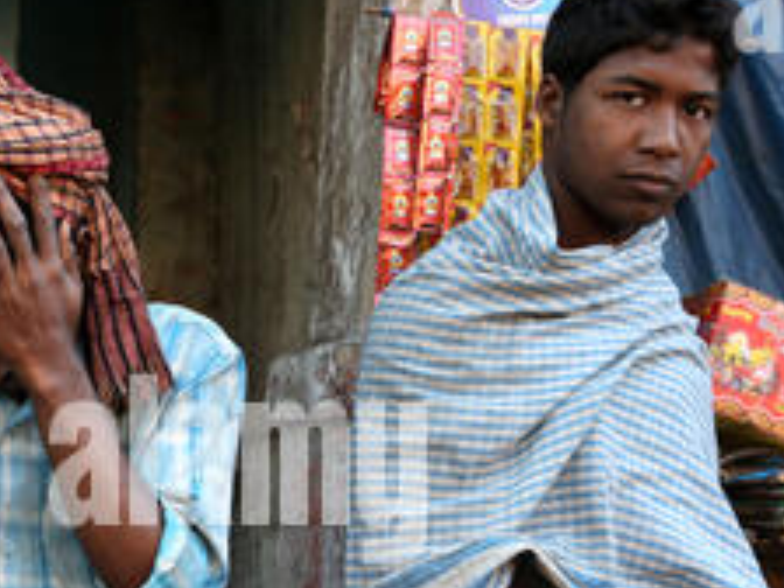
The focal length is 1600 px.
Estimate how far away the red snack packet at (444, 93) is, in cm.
290.2
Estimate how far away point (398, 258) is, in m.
2.98
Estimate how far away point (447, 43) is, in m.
2.92
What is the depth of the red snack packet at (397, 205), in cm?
296.5
